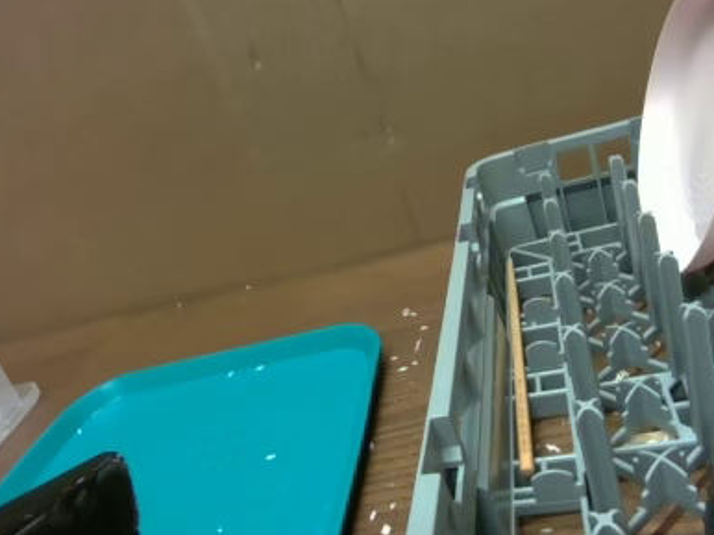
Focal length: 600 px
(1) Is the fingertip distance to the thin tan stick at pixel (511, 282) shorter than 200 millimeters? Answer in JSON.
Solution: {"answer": false}
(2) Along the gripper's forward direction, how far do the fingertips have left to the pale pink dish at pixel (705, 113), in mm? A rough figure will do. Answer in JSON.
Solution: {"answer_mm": 328}
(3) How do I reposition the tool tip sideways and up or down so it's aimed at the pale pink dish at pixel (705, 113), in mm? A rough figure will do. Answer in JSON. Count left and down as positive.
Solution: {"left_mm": -186, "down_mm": 0}
